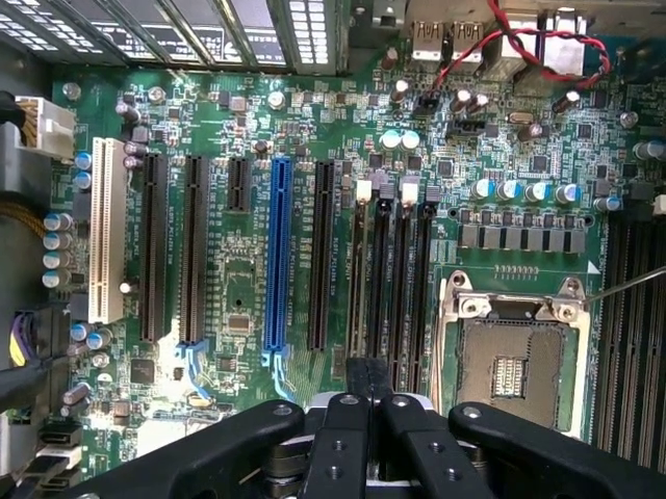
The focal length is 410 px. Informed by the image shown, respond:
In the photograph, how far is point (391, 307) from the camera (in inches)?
7.79

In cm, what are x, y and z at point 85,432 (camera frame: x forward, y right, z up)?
(20.4, -12.4, -9.0)

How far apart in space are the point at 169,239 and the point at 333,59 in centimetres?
11.4

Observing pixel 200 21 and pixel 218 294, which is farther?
pixel 218 294

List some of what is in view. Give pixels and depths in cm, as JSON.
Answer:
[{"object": "silver processor socket", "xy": [515, 359], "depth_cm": 20.0}, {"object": "blue socket", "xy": [278, 260], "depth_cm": 19.3}]

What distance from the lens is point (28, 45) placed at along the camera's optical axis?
6.97 inches

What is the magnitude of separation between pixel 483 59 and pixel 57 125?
7.61 inches

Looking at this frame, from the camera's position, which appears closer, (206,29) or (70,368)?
(206,29)

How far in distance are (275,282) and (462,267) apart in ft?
0.297

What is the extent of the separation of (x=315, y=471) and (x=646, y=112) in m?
0.224

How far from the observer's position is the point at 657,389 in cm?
20.0

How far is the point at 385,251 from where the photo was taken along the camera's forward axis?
7.70 inches

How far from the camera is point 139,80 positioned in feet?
0.641

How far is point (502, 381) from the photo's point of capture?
20.1cm

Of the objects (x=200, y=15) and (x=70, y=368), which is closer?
(x=200, y=15)

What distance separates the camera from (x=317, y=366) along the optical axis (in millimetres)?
202

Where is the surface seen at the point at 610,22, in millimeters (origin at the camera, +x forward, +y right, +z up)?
(172, 118, 99)

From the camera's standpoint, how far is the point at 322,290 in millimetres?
195
